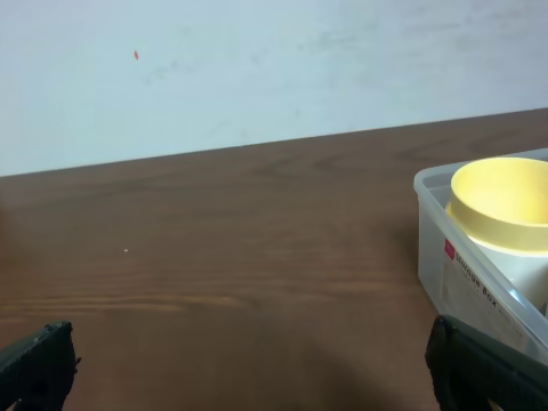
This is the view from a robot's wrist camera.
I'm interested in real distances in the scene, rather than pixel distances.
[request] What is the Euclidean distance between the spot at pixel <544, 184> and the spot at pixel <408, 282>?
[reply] 12.9 centimeters
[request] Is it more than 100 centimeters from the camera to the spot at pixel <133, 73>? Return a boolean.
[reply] false
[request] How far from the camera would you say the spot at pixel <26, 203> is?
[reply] 53.6 centimeters
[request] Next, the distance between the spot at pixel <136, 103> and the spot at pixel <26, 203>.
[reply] 22.6 centimeters
